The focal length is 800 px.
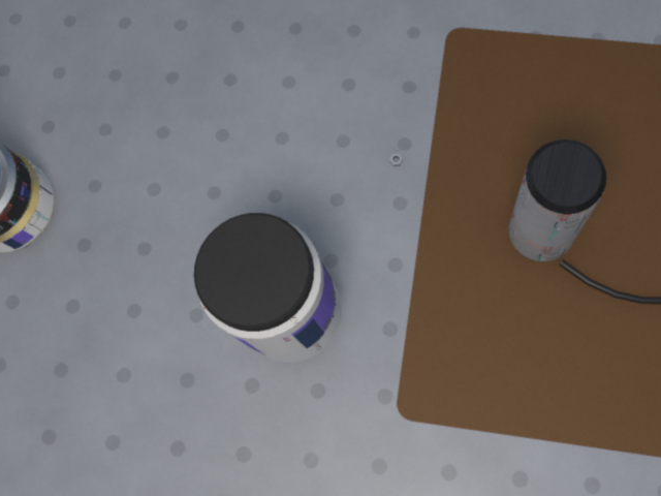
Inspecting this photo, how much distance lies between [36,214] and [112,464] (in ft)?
0.711

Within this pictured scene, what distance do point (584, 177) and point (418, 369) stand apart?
207mm

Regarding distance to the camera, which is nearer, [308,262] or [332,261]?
[308,262]

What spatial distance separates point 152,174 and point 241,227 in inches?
8.39

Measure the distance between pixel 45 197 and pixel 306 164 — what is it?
224mm

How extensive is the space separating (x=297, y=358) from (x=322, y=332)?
39mm

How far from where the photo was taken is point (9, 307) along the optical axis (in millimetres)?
692

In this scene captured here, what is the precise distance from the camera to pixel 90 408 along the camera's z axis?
660 mm

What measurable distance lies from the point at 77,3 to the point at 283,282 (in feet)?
1.356

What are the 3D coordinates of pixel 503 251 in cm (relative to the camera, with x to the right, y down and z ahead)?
(14.2, 0.3, 65.1)

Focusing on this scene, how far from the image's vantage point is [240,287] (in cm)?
51.6

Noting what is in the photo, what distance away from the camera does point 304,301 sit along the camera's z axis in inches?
20.37

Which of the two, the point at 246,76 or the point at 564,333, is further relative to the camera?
the point at 246,76

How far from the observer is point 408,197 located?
67.4cm

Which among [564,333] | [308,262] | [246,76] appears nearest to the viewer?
[308,262]

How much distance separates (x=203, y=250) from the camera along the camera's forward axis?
0.526 m

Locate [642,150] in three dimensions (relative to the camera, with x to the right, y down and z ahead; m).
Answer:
(0.262, -0.082, 0.659)

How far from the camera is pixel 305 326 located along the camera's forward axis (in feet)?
1.790

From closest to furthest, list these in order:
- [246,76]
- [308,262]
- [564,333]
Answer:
1. [308,262]
2. [564,333]
3. [246,76]

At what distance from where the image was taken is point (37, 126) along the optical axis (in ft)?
2.414

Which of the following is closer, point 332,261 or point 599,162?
point 599,162

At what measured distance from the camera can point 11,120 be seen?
2.430 feet

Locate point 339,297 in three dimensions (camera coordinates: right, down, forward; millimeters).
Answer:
(7, 40, 647)
